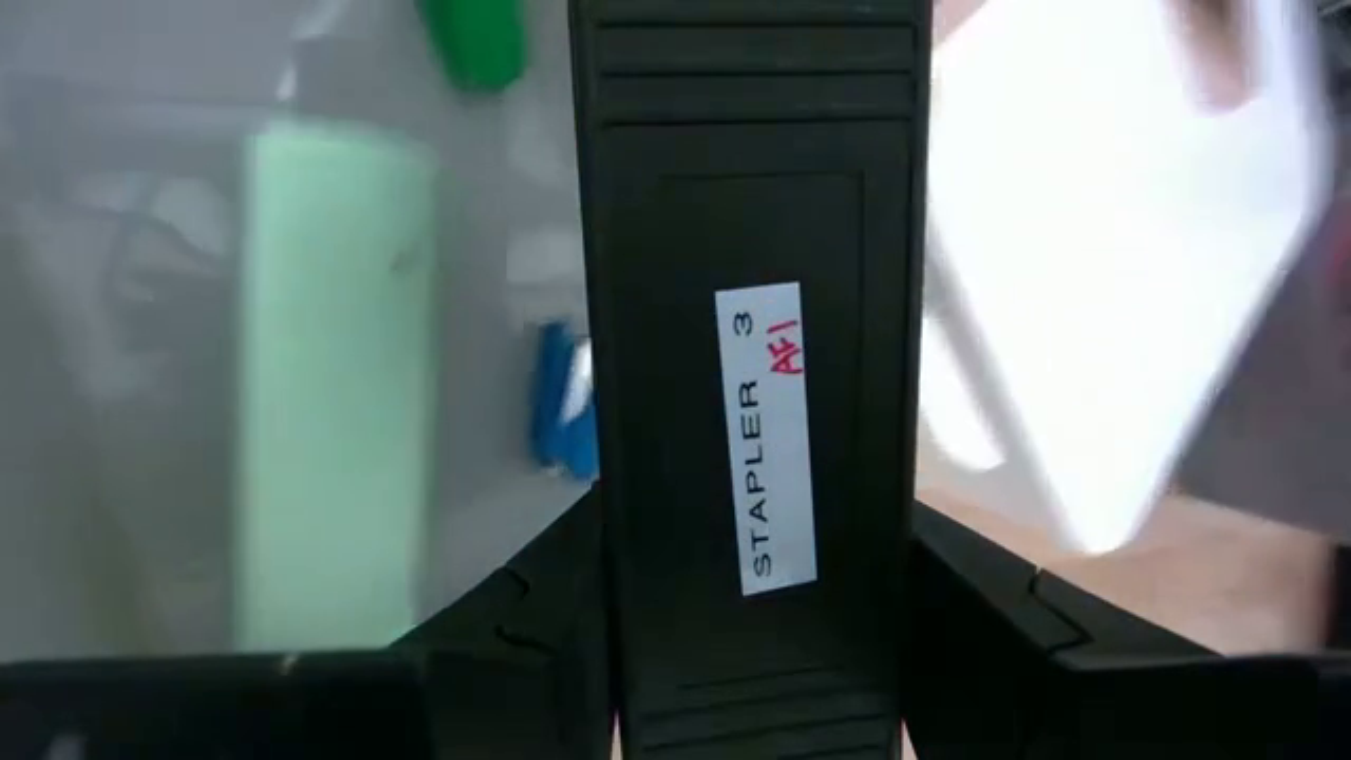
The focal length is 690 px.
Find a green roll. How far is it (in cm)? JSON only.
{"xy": [476, 30], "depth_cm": 15.8}
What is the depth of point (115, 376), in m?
0.137
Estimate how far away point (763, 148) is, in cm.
7.2
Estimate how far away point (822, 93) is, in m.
0.071
